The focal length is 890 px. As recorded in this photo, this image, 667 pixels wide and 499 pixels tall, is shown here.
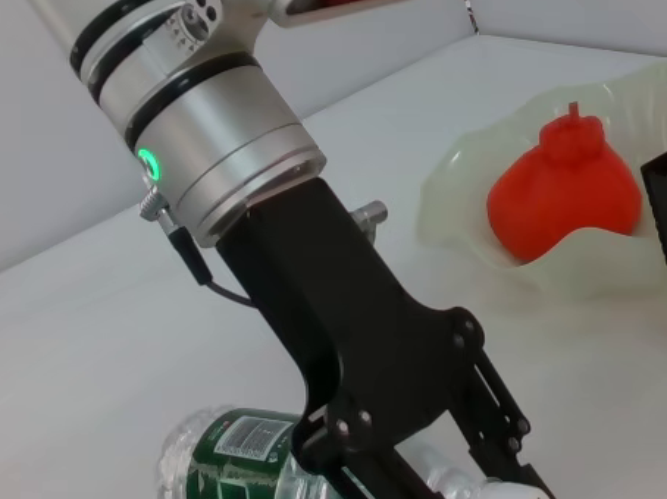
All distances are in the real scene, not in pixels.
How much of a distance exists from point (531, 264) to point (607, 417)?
83 mm

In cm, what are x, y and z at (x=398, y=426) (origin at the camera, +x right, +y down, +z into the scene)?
(2.0, 5.3, 26.9)

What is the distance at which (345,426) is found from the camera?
260 millimetres

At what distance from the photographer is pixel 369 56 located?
0.996 m

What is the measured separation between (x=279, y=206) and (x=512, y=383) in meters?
0.204

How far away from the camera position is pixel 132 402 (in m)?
0.574

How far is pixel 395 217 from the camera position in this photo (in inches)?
26.31

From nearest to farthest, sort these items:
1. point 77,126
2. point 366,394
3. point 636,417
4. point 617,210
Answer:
point 366,394
point 636,417
point 617,210
point 77,126

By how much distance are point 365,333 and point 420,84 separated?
691 mm

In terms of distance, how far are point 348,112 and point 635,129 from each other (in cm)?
40.6

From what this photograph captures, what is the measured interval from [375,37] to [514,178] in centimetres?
51.9

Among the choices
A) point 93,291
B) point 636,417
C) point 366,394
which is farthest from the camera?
point 93,291

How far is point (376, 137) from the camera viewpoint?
0.843 meters

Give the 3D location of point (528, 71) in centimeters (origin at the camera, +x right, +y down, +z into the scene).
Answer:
(18.5, -17.0, 84.0)

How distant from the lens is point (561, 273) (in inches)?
17.73

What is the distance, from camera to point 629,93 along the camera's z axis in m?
0.589

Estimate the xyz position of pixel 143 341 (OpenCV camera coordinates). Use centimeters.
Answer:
(-13.6, 6.6, 64.7)

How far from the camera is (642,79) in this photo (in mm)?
587

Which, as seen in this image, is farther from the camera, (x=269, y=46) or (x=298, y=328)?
(x=269, y=46)

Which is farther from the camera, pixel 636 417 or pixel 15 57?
pixel 15 57

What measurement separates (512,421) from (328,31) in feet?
2.383

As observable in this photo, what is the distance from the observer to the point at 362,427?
0.262 metres

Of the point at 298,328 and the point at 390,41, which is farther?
the point at 390,41
